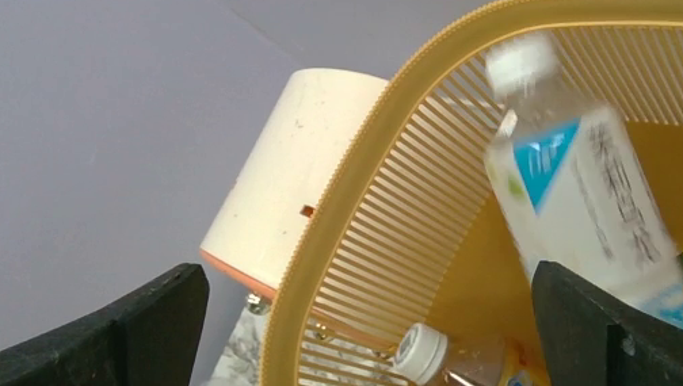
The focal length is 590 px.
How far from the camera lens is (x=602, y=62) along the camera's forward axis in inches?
10.59

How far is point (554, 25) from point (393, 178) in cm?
11.4

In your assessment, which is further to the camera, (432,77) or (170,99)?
(170,99)

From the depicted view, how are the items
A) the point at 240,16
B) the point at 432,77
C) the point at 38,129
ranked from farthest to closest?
the point at 240,16 > the point at 38,129 > the point at 432,77

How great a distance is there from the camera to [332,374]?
11.94 inches

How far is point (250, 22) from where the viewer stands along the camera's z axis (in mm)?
790

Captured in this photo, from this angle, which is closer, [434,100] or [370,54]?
[434,100]

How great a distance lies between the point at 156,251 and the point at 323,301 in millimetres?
525

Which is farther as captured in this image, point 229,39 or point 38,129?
point 229,39

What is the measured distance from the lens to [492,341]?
1.072 ft

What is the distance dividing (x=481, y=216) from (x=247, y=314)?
0.515m

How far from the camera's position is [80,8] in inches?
26.81

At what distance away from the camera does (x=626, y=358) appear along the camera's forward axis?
87 millimetres

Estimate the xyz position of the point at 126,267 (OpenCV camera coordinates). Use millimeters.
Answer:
(-267, 94, 761)

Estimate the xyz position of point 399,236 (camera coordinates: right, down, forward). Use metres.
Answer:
(0.033, 0.025, 0.332)

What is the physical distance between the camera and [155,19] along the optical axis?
0.728 m

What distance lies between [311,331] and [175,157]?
1.712ft

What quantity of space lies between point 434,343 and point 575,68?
0.164 meters

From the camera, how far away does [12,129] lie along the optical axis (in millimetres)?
664

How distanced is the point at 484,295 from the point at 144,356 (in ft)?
0.949

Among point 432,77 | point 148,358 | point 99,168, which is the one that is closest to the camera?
point 148,358

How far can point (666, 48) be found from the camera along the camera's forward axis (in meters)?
0.235

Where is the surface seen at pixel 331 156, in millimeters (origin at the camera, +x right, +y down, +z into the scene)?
(-6, -25, 407)
